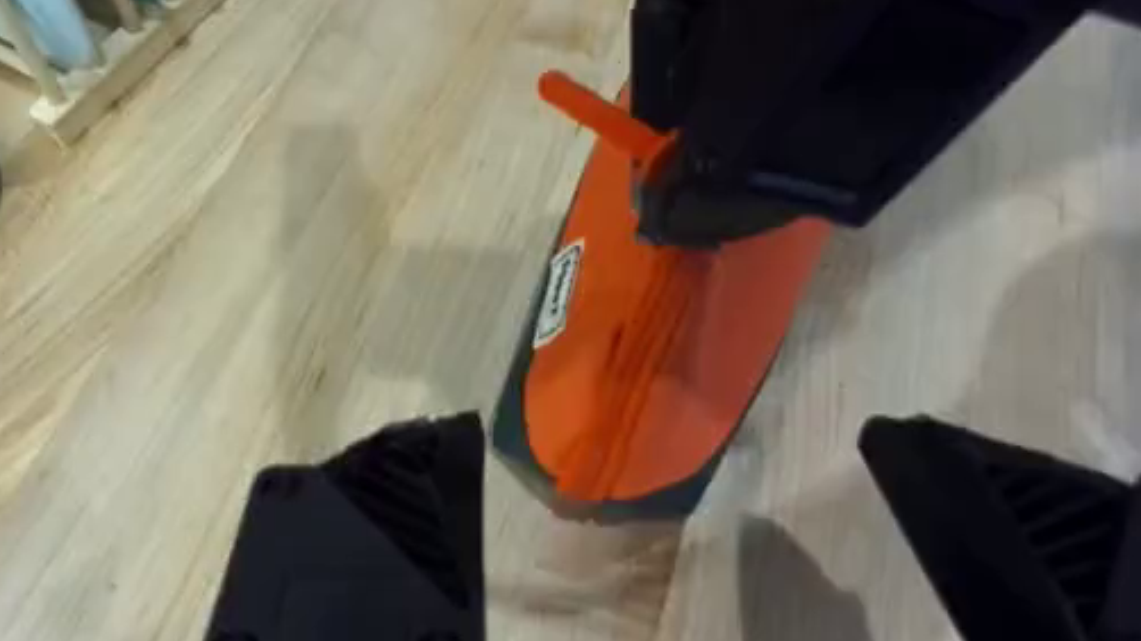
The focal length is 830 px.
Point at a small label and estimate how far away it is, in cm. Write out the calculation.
Location: (551, 326)
Edges: (546, 344), (568, 246)
Apparent span = sqrt((568 - 546)^2 + (344 - 246)^2) = 100 px
Real span: about 3.2 cm
Depth = focal length * real span / apparent span = 830 * 3.2 / 100 = 26.6 cm
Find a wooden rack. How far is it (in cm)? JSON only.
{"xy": [137, 32], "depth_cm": 37.6}
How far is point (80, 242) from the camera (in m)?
0.34
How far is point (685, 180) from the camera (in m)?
0.16
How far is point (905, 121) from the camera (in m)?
0.13
